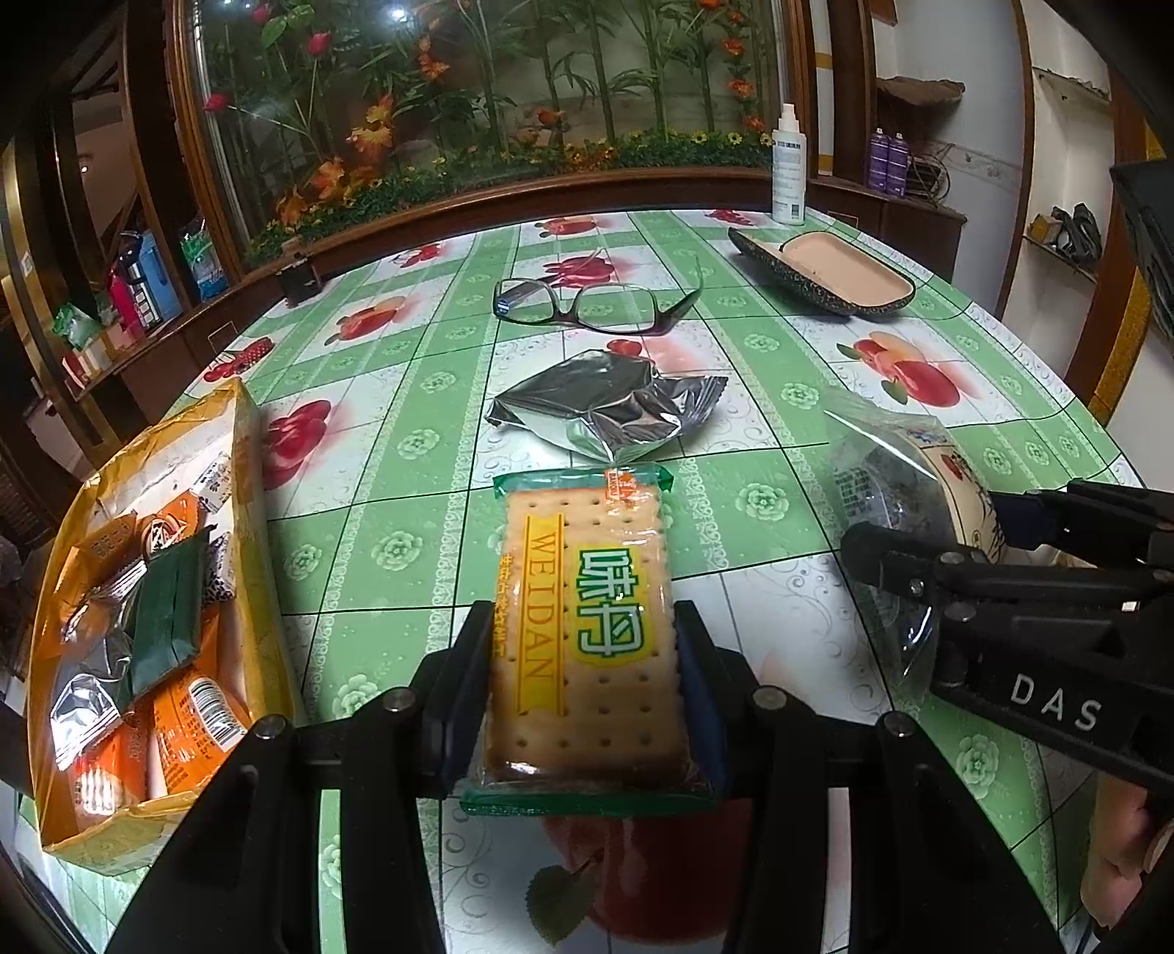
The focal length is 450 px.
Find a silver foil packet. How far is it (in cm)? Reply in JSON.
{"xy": [610, 404], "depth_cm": 18.1}
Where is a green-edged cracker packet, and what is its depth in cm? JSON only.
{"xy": [588, 624], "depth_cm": 11.2}
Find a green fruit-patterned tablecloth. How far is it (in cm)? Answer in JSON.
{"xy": [771, 500], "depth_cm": 17.4}
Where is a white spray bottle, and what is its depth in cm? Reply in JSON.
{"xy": [789, 166], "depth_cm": 42.0}
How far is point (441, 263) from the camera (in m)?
0.469
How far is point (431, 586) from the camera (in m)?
0.164
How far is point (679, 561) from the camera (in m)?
0.160
